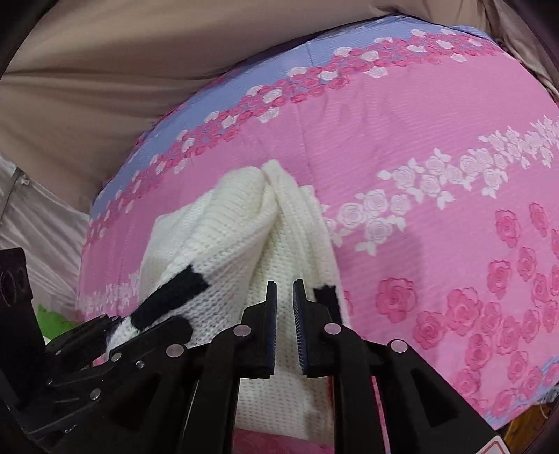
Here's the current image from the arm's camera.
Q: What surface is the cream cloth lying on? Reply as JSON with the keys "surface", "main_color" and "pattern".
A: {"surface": "fabric sheet", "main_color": "pink", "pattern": "floral"}
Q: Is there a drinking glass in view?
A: No, there isn't one.
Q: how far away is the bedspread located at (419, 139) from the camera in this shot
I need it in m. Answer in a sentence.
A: The bedspread located at (419, 139) sits 0.184 metres from the camera.
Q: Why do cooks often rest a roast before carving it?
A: So it keeps more of its juices.
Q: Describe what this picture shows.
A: A black robotic gripper is at a piece of cream cloth with a dark stripe, which lies on pink fabric printed with flowers.
